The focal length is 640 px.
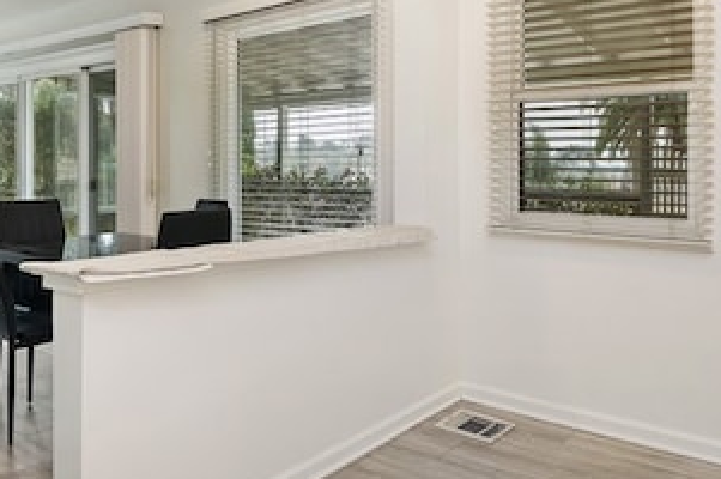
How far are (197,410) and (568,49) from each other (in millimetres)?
1969

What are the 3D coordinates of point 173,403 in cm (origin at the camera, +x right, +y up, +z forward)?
(-52, -48, 212)

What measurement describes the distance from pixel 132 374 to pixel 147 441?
0.70 ft

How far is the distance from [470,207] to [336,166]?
1.06m

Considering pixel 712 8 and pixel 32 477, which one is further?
pixel 32 477

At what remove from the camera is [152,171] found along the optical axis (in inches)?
199

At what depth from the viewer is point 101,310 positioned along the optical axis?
191 centimetres

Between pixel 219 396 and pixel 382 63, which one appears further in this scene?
pixel 382 63

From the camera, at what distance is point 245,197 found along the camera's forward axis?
4.43 m

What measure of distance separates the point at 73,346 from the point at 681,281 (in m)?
2.05

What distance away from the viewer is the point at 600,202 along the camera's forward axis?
258 cm

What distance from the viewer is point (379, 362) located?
2.79m

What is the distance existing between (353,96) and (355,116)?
0.11 m

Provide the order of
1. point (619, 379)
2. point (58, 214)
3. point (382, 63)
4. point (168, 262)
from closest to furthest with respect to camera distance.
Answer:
point (168, 262) → point (619, 379) → point (382, 63) → point (58, 214)

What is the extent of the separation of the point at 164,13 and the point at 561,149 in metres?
3.53

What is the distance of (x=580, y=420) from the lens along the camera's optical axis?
2718mm

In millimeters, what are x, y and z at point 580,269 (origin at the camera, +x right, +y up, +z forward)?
(977, -132, 2676)

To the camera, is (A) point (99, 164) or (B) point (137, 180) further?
(A) point (99, 164)

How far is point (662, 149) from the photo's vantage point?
2.36 meters

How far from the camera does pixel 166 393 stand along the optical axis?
2.11 meters

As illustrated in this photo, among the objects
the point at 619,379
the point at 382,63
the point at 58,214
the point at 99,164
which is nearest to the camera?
the point at 619,379

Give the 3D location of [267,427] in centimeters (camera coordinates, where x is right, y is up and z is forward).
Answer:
(-28, -63, 239)

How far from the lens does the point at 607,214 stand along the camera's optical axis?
256cm
